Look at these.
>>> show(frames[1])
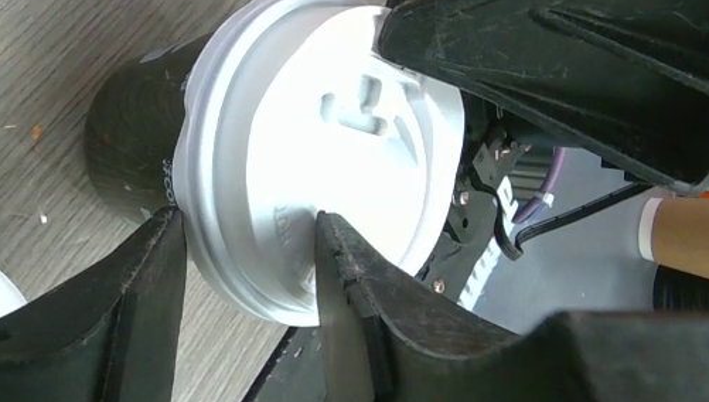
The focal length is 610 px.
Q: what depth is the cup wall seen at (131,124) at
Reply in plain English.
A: From the lens, the cup wall seen at (131,124) is about 0.169 m away.
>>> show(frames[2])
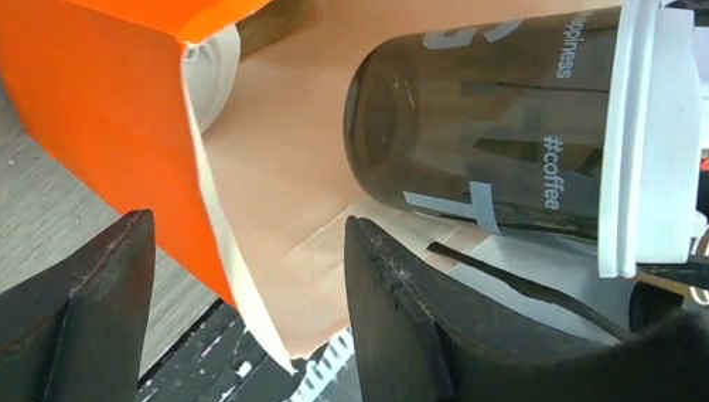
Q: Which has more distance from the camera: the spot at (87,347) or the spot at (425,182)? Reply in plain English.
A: Comparing the spot at (87,347) and the spot at (425,182), the more distant object is the spot at (425,182).
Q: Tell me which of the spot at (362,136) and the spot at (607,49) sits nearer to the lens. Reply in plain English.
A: Looking at the spot at (362,136) and the spot at (607,49), the camera sits closer to the spot at (607,49).
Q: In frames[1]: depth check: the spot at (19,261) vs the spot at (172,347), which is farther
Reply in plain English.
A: In terms of distance to the camera, between the spot at (19,261) and the spot at (172,347) the larger belongs to the spot at (19,261).
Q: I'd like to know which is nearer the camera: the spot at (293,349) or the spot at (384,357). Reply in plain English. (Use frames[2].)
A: Checking the spot at (293,349) against the spot at (384,357), the one with less depth is the spot at (384,357).
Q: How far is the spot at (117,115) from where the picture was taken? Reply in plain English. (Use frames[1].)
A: The spot at (117,115) has a depth from the camera of 0.179 m.
